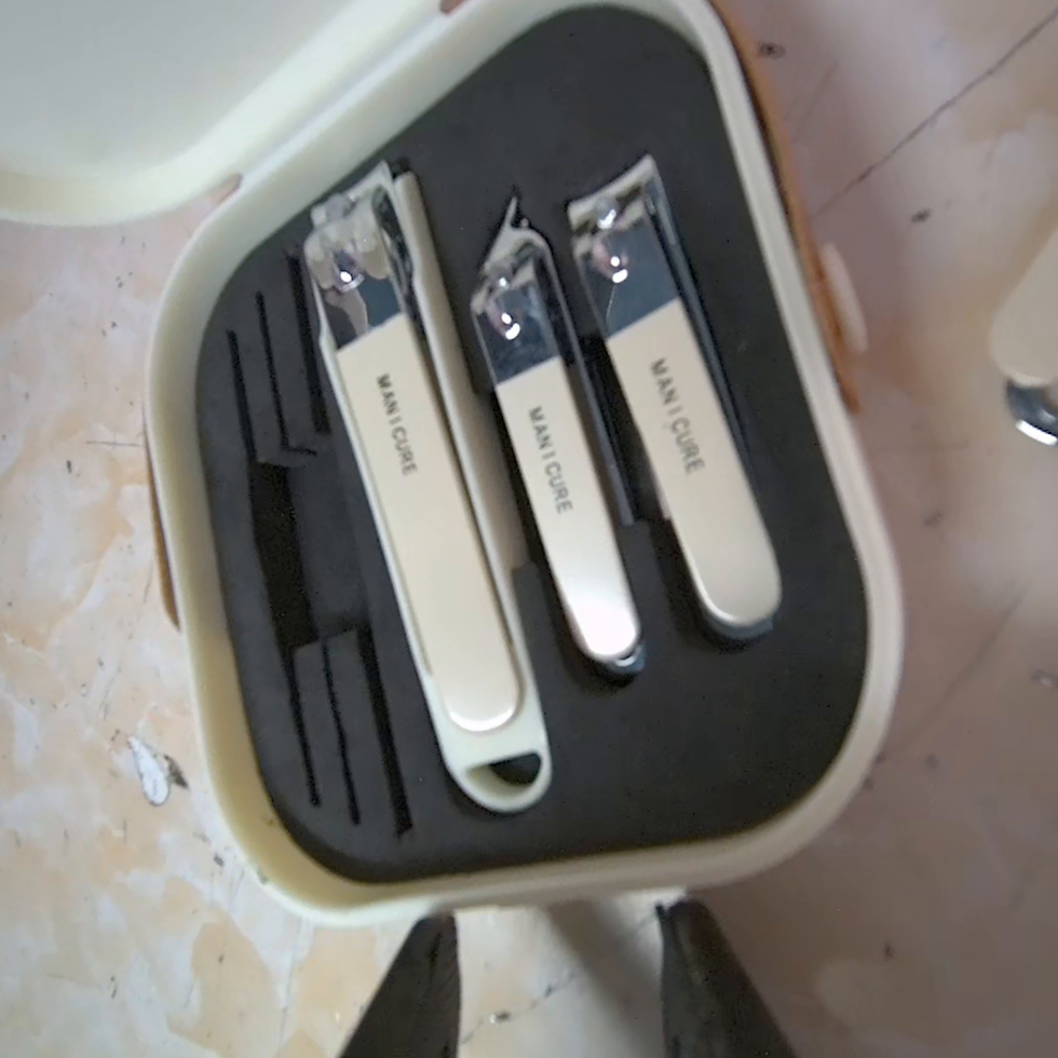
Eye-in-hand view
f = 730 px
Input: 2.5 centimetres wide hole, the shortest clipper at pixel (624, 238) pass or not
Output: yes
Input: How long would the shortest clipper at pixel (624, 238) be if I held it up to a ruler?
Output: 5.5 centimetres
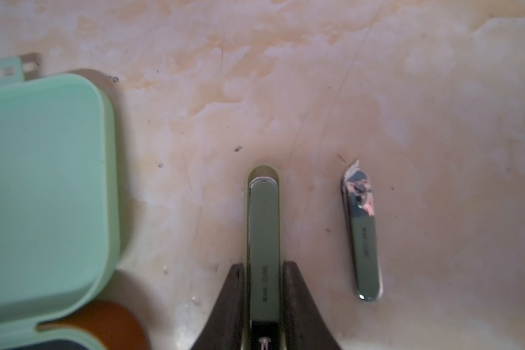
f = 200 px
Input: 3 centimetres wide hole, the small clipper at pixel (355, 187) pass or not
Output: yes
